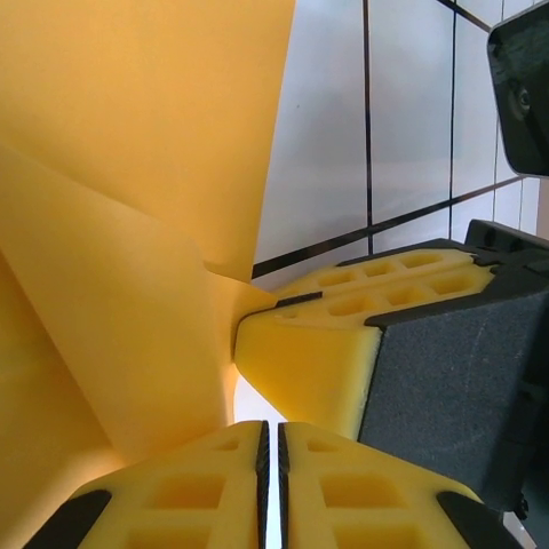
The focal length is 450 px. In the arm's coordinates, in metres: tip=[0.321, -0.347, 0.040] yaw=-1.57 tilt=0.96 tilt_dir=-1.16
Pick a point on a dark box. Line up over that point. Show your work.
Dark box: pixel (548, 94)
Going straight down, the gripper lands at: (195, 412)
Offset right in the image ≈ 0.063 m
Offset up in the image ≈ 0.077 m
Image right, in the arm's axes = (cos(yaw), sin(yaw)) = (cos(-1.57), sin(-1.57)) = (0.001, -1.000)
Image up, in the arm's axes = (-sin(yaw), cos(yaw)) = (1.000, 0.001)
Move = offset right * image right + offset up * image up = 0.063 * (0.001, -1.000) + 0.077 * (1.000, 0.001) = (0.077, -0.063) m
New position = tip + move = (0.321, -0.347) + (0.077, -0.063) = (0.398, -0.410) m
Distance to move = sqrt(0.077^2 + (-0.063)^2) = 0.099 m
Lined up to begin with (within 0.02 m)? 0.099 >= 0.02, so no
